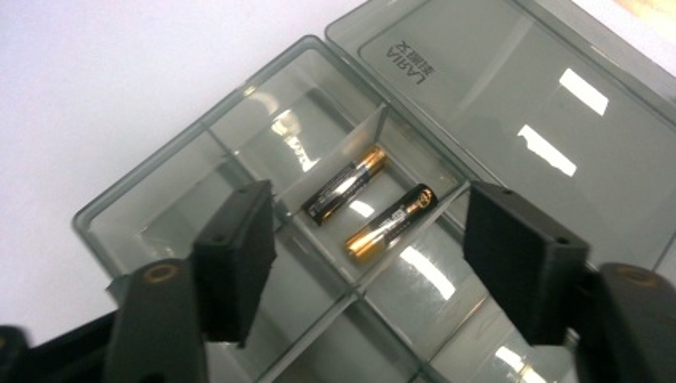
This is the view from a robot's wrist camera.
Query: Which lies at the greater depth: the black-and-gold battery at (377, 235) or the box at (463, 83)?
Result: I'd go with the box.
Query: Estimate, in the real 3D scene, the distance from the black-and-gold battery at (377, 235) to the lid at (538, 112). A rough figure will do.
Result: Close to 5 in.
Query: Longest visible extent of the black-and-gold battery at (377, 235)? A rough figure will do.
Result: 2 in.
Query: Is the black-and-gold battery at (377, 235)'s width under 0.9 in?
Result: yes
